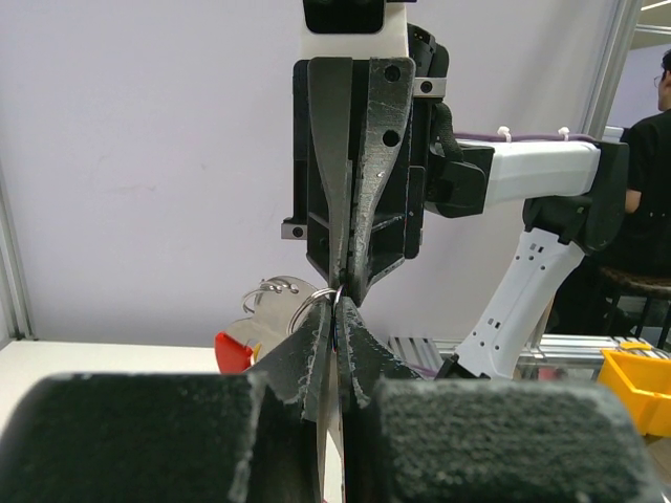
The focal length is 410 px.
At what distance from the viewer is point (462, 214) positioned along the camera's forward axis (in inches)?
13.10

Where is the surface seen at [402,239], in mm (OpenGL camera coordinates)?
(35, 9, -217)

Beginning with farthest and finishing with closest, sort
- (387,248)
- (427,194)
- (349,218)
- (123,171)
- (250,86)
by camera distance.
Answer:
(123,171) → (250,86) → (427,194) → (387,248) → (349,218)

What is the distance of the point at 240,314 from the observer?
79.9 cm

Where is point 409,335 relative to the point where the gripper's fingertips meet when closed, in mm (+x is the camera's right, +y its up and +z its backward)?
(152, -149, -705)

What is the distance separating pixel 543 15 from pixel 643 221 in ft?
4.586

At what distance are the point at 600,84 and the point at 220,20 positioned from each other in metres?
0.619

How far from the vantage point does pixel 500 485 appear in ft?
0.095

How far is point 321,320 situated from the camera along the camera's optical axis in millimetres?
117

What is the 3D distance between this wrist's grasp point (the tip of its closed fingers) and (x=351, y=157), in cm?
7.3

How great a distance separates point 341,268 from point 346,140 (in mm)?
65

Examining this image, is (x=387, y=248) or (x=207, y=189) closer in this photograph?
(x=387, y=248)

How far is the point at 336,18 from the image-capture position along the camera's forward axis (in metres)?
0.199

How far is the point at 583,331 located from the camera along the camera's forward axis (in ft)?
6.322

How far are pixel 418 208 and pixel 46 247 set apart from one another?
76.9 cm

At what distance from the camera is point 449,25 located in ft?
2.099

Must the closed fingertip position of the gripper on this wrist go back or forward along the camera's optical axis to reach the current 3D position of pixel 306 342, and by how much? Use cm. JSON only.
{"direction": "back", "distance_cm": 5.0}

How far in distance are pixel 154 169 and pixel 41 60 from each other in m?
0.223

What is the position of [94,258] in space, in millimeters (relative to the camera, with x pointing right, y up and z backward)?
(-442, -5, -747)

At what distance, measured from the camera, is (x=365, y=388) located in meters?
0.070

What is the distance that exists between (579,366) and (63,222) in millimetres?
1019

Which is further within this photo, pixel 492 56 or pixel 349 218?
pixel 492 56

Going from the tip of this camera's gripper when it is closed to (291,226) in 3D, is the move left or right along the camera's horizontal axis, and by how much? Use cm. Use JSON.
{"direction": "left", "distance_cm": 2.5}

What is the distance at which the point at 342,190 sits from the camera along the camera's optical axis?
0.573 ft

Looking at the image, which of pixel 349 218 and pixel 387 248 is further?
pixel 387 248

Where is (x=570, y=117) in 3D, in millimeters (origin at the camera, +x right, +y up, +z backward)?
(407, 239, -705)

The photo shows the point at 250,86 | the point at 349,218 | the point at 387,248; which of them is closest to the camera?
the point at 349,218
